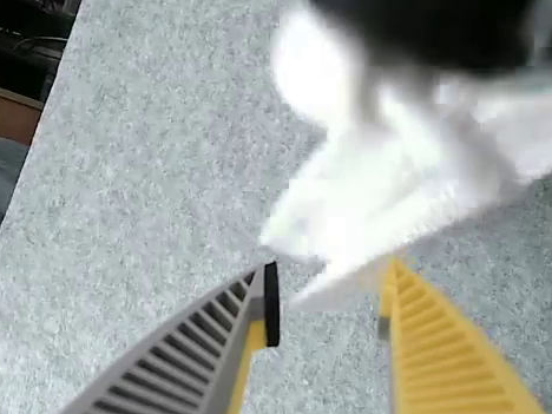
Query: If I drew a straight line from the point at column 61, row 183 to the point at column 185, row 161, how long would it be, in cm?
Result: 13.8 centimetres.
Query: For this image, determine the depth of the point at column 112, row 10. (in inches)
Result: 18.8 inches.
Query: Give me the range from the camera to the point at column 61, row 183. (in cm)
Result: 47.7 centimetres.
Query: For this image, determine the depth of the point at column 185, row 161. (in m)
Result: 0.408 metres.
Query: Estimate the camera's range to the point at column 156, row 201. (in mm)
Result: 417 millimetres.
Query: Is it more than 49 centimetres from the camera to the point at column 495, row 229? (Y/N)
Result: N.
